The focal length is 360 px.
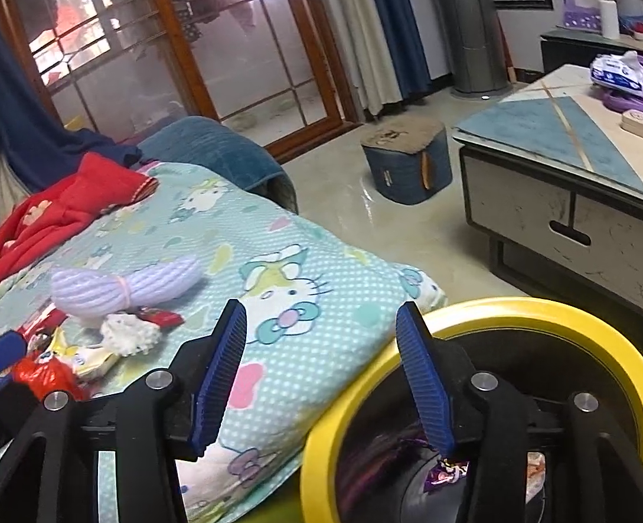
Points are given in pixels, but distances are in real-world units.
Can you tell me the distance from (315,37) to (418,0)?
72.8 cm

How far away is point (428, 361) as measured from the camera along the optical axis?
0.088m

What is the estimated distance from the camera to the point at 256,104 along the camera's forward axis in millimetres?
1950

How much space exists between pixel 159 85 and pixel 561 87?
1.827 m

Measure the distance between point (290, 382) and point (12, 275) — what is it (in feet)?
2.162

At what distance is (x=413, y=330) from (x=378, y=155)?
4.132 feet

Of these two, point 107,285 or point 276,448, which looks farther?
point 107,285

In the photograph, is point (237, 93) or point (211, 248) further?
point (237, 93)

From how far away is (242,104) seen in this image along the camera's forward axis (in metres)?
1.911

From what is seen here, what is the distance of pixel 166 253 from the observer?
419mm

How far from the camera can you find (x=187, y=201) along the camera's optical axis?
515 mm

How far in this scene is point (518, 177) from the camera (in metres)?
0.653

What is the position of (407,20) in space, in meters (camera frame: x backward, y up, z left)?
(-1.720, 1.375, -0.507)

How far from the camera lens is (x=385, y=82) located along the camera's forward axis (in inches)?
74.08

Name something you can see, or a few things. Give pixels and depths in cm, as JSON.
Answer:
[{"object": "yellow-rimmed bin", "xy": [580, 364], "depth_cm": 24.1}]

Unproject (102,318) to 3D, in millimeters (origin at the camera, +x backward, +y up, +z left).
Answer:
(-279, -55, 194)

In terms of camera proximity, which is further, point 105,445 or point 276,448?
point 276,448

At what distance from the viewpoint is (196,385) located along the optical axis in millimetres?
80
